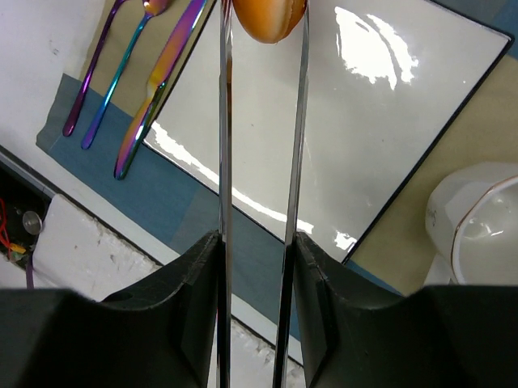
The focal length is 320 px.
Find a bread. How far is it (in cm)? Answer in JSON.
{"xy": [266, 18], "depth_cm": 17.0}
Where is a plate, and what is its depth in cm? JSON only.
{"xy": [389, 121], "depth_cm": 24.5}
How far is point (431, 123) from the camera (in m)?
0.23
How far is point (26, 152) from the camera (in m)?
0.38
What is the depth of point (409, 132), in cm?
24.1
